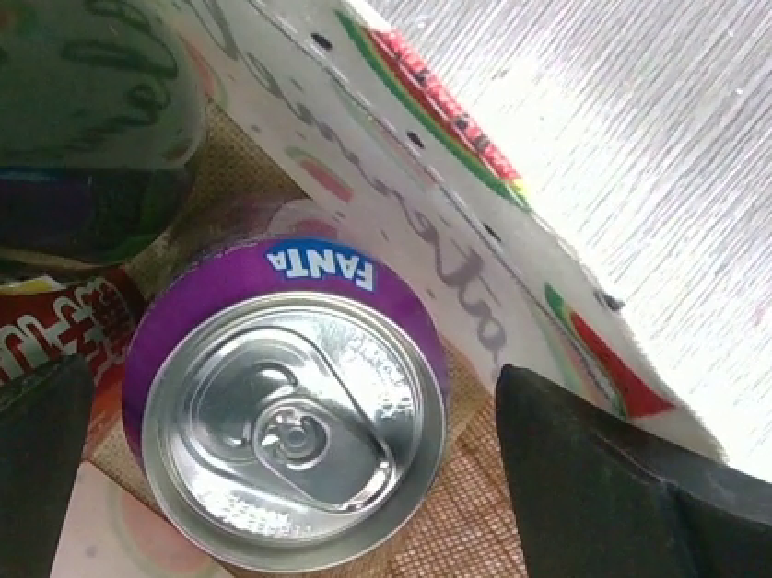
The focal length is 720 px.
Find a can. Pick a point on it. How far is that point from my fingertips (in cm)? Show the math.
Where the fingertips would meet: at (291, 376), depth ~ 14.9 cm
Can: at (284, 383), depth ~ 12.3 cm
Ahead = object depth - fingertip depth = 12.3 - 14.9 = -2.6 cm
Right of the fingertips ~ -0.1 cm
Down from the fingertips ~ -0.2 cm
Total distance = sqrt(ahead**2 + right**2 + down**2) = sqrt((-2.6)**2 + (-0.1)**2 + (-0.2)**2) = 2.6 cm
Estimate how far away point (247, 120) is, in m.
0.200
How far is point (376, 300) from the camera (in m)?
0.125
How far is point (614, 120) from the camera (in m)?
0.237
